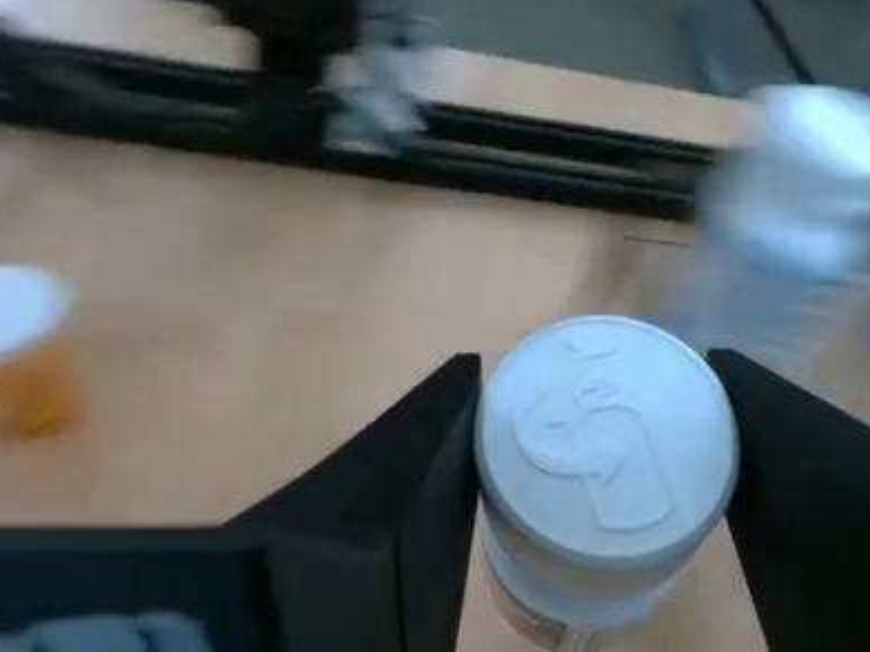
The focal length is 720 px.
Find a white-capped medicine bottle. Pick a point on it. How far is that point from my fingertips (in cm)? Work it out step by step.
Where the fingertips would meet: at (590, 379), depth ~ 10.9 cm
White-capped medicine bottle: at (609, 451), depth ~ 8.7 cm
Ahead = object depth - fingertip depth = 8.7 - 10.9 = -2.2 cm
Right of the fingertips ~ 0.0 cm
Down from the fingertips ~ 0.5 cm
Distance = sqrt(ahead**2 + right**2 + down**2) = sqrt((-2.2)**2 + 0.0**2 + 0.5**2) = 2.3 cm
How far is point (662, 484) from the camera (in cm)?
8.5
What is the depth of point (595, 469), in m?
0.085
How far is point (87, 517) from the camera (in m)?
0.287
